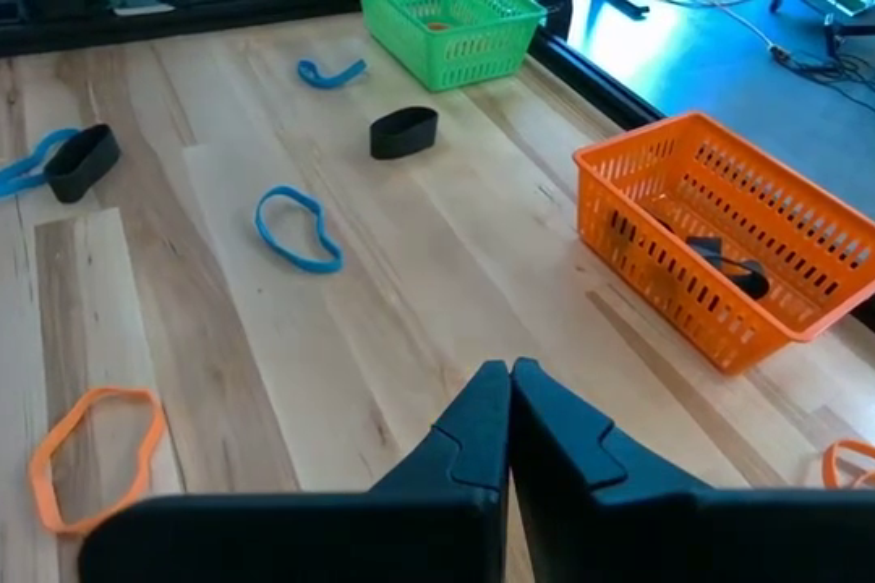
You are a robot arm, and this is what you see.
1. Let's figure out how wide the orange basket is.
15.3 cm
2. What's the range from the camera to the orange basket?
33.3 cm
